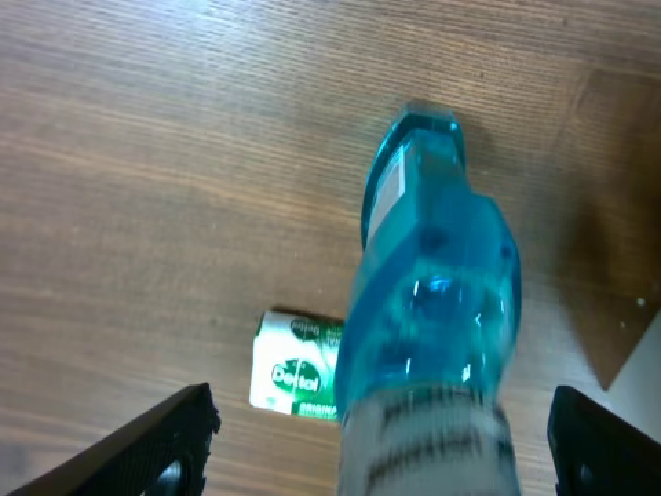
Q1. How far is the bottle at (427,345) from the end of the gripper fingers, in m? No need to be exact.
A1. ~0.02 metres

